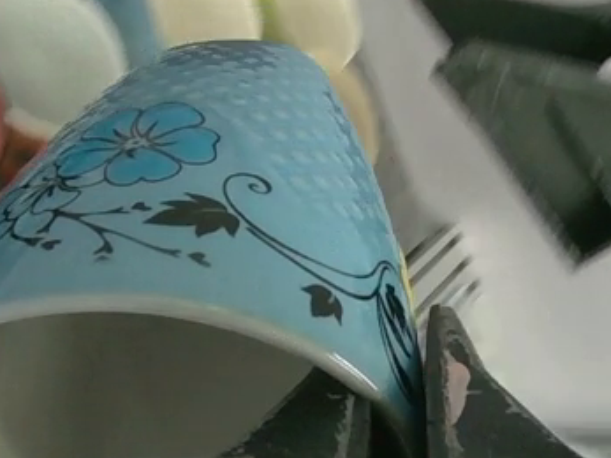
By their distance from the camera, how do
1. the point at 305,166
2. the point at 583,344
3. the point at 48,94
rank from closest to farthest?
the point at 305,166
the point at 48,94
the point at 583,344

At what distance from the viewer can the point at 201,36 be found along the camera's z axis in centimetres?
47.2

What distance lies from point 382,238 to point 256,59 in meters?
0.054

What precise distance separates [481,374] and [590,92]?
153 millimetres

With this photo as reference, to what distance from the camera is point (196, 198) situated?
0.109 metres

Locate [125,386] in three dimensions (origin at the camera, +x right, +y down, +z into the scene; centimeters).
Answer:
(-3.5, 3.1, 15.7)

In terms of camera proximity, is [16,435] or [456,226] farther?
[456,226]

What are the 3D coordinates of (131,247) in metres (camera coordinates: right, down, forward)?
(-0.022, 0.002, 0.101)

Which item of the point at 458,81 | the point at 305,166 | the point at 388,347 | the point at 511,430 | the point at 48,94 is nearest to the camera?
the point at 511,430

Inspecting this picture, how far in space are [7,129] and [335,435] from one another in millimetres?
333

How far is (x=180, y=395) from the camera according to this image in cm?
15.8

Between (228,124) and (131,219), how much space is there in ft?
0.096

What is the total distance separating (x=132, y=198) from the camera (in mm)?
109

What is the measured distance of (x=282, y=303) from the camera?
9.8 centimetres

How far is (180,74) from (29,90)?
28.0 cm

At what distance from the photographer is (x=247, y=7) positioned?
19.34 inches

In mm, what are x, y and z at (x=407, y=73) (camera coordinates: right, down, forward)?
(108, -162, 786)

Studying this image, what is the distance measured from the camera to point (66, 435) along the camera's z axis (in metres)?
0.150

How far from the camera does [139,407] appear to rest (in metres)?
0.156

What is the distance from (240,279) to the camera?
0.099m

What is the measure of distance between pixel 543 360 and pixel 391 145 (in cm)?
30.6

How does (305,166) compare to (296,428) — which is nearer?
(296,428)

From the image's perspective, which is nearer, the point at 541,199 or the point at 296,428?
the point at 296,428
